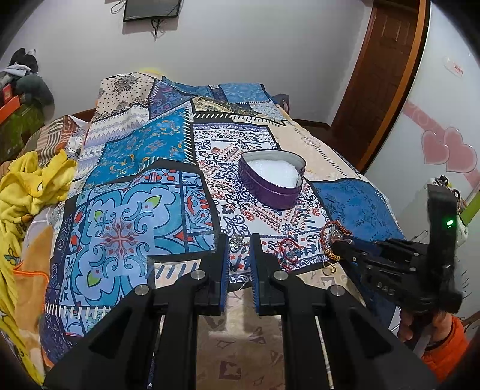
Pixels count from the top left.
### Tell me the width of the purple heart-shaped jewelry box in the real world.
A. 42 millimeters
B. 91 millimeters
B. 91 millimeters

### The patterned bedspread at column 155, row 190 and the purple heart-shaped jewelry box: which of them is farther from the lens?
A. the purple heart-shaped jewelry box
B. the patterned bedspread
A. the purple heart-shaped jewelry box

